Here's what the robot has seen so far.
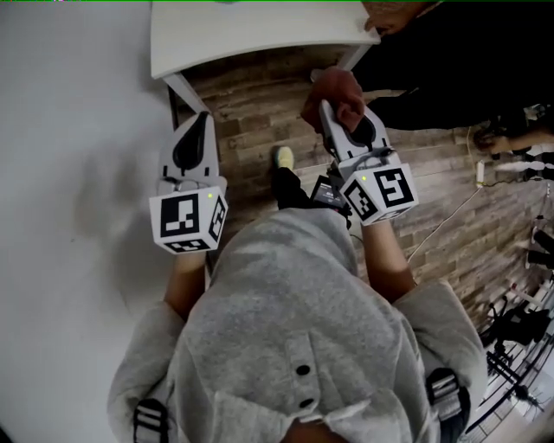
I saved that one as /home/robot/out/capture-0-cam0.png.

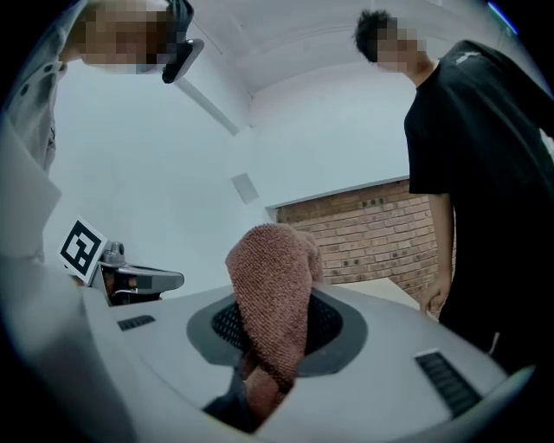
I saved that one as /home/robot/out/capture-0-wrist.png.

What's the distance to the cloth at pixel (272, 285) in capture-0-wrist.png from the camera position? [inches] around 2.7 inches
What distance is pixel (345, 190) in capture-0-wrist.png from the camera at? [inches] around 33.2 inches
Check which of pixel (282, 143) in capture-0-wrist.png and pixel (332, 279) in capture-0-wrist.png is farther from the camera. pixel (282, 143) in capture-0-wrist.png
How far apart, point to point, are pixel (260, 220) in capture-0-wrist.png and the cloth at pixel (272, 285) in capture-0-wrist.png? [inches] around 38.3 inches
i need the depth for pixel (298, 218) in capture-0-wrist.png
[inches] around 42.0 inches
